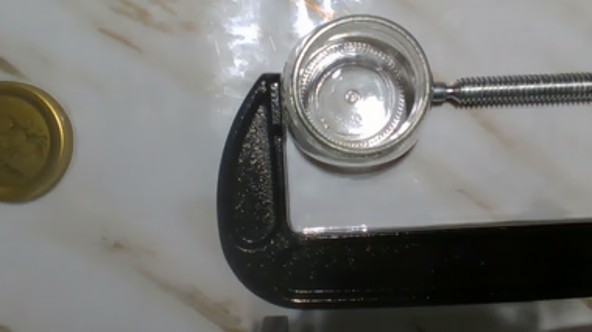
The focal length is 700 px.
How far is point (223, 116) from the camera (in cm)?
42.7
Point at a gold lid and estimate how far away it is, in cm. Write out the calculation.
Location: (7, 137)
Endpoints: (9, 81), (9, 200)
Span in pixels = 200 − 81 = 119 px
True span ≈ 7.0 cm
Distance = focal length × true span ÷ span in pixels = 700 × 7.0 ÷ 119 = 41.2 cm
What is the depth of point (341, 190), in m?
0.427
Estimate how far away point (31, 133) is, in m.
0.417
